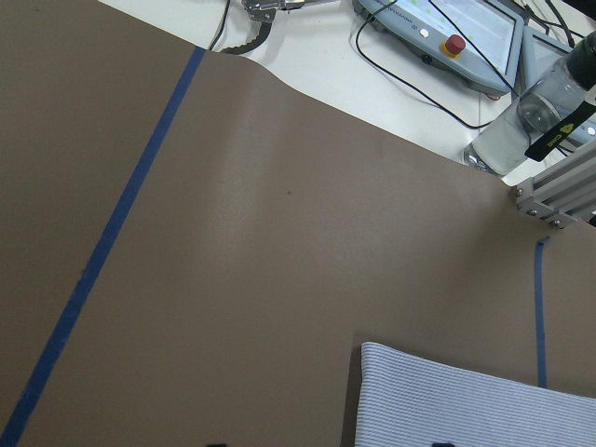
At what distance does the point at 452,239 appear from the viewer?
428mm

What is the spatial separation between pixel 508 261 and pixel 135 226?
14.16 inches

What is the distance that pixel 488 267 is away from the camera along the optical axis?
1.410 ft

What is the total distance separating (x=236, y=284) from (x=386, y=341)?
13.4 centimetres

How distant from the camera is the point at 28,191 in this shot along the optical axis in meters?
0.306

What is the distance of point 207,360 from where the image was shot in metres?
0.304

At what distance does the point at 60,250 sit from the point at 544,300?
0.441m

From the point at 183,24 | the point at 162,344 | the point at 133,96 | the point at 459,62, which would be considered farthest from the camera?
the point at 459,62

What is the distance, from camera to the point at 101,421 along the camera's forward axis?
268 millimetres

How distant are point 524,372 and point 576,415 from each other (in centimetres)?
6.0

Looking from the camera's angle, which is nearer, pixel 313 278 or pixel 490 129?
pixel 313 278

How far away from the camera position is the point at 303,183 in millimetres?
392

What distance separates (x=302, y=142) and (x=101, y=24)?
0.675ft

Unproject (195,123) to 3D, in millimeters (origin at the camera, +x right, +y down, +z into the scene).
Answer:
(-90, -89, 377)

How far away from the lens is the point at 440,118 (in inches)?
25.69

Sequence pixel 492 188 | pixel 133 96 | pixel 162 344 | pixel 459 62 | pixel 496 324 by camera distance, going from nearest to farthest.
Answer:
pixel 162 344 < pixel 133 96 < pixel 496 324 < pixel 492 188 < pixel 459 62

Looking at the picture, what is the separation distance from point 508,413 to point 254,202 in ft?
0.920

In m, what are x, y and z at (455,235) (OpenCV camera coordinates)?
(0.157, 0.009, 0.432)

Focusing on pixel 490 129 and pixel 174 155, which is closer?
pixel 174 155

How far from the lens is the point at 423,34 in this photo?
2.179 ft

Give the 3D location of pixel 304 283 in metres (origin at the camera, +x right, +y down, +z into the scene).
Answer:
(0.005, 0.047, 0.354)

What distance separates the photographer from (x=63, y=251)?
29.9 cm

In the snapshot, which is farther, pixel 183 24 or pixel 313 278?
pixel 183 24
